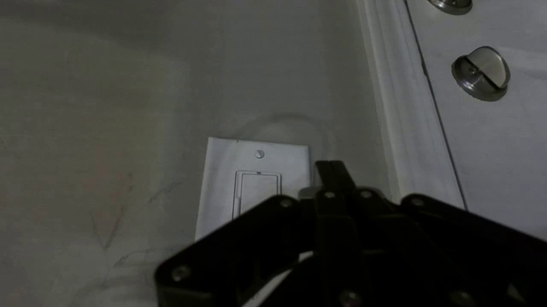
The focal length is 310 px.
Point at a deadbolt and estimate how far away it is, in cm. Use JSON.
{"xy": [481, 73], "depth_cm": 34.1}
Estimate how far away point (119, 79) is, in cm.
26.2
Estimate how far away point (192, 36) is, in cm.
30.1
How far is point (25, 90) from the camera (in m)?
0.242
